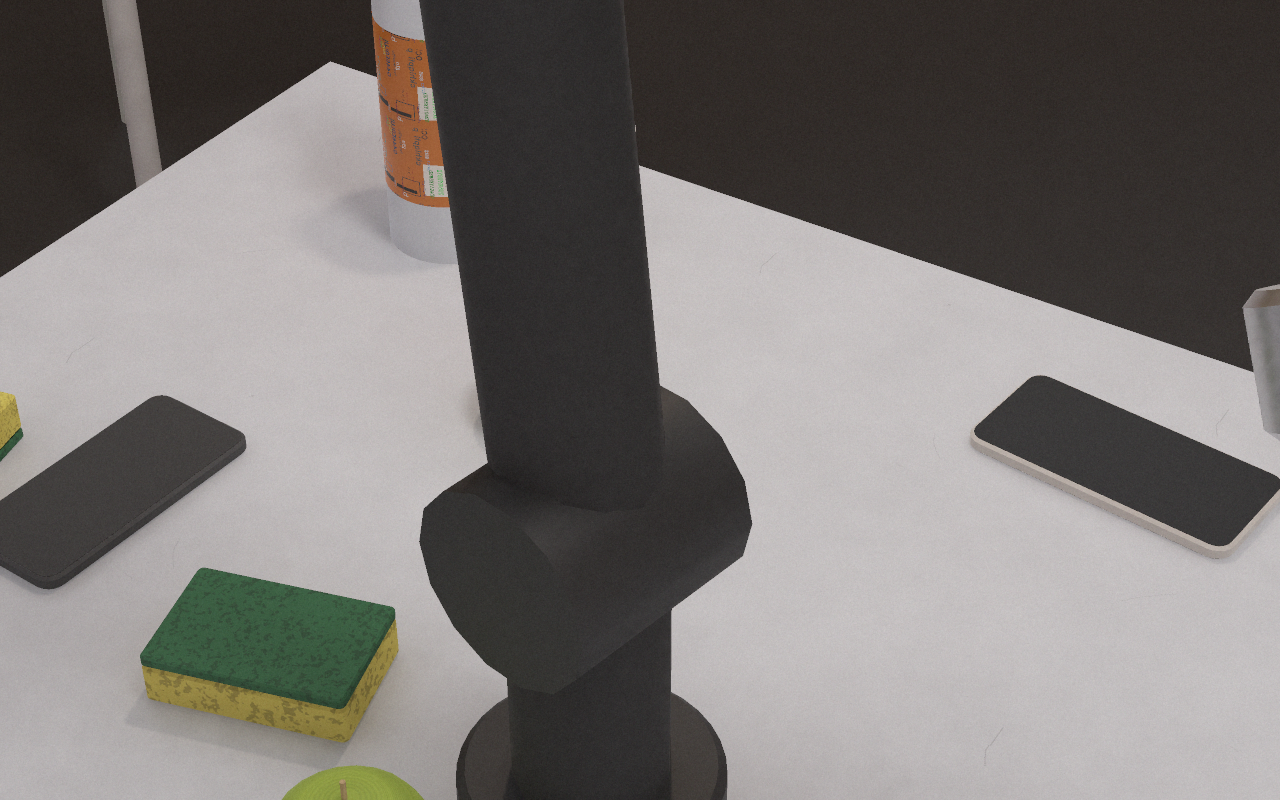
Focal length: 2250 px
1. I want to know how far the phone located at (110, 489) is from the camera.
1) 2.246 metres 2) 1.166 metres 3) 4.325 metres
2
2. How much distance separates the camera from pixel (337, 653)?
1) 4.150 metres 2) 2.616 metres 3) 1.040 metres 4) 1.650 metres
3
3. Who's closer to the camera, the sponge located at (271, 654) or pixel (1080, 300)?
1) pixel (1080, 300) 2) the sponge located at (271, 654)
2
